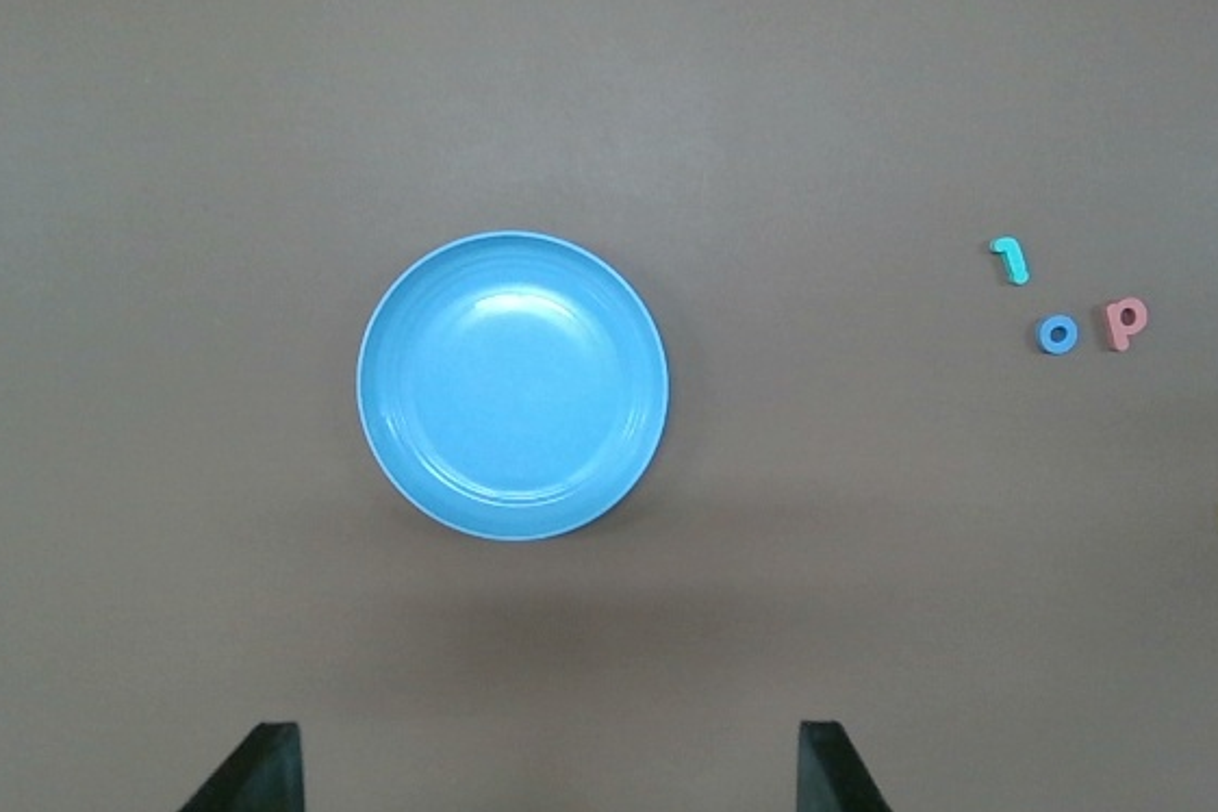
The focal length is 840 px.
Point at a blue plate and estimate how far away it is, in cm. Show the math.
Location: (509, 363)
Edges: (359, 386), (667, 386)
Span in the image = 667 - 359 = 308 px
Real span ≈ 19.6 cm
Distance from the camera = focal length * real span / span in the image = 840 * 19.6 / 308 = 53.5 cm
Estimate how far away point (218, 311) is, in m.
0.552
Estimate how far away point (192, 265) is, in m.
0.547
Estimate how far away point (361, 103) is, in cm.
53.4
